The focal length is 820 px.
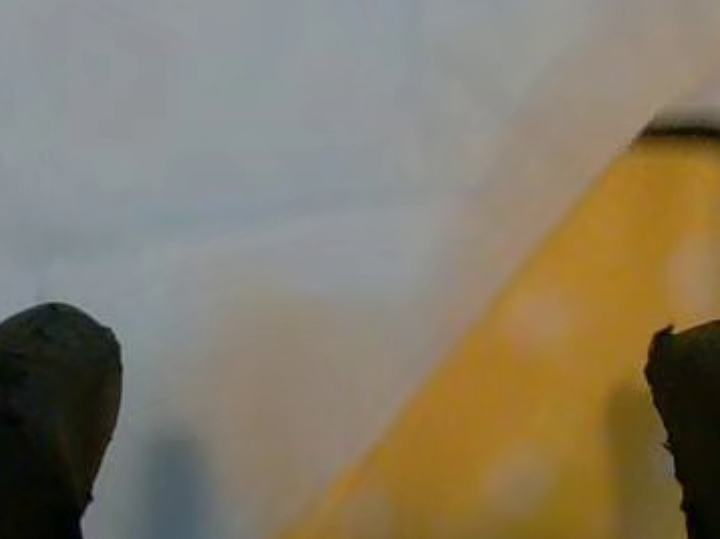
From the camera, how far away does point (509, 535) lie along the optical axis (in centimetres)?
14.2

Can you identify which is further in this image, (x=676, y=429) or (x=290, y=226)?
(x=290, y=226)

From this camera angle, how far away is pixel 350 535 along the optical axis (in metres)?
0.15

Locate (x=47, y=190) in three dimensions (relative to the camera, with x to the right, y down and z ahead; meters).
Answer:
(-0.060, -0.015, 0.150)

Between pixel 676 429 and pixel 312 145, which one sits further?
pixel 312 145

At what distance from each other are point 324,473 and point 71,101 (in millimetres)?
86

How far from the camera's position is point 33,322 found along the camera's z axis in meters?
0.09

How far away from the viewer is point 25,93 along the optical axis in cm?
15.3

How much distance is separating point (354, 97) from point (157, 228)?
47mm

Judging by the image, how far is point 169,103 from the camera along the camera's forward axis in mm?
156

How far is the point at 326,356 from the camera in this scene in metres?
0.15

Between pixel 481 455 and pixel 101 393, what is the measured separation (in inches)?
3.06

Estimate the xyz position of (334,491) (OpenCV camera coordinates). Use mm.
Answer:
(-5, 41, 151)

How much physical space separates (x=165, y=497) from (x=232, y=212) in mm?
55

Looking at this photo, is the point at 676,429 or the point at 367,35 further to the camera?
the point at 367,35

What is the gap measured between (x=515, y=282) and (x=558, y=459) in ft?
0.11

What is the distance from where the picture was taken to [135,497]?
0.15 metres

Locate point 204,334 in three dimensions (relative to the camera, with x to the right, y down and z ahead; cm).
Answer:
(-3.0, 1.2, 15.0)

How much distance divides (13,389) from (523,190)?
4.35 inches

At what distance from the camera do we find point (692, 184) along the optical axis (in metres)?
0.15

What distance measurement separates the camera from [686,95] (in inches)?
6.22
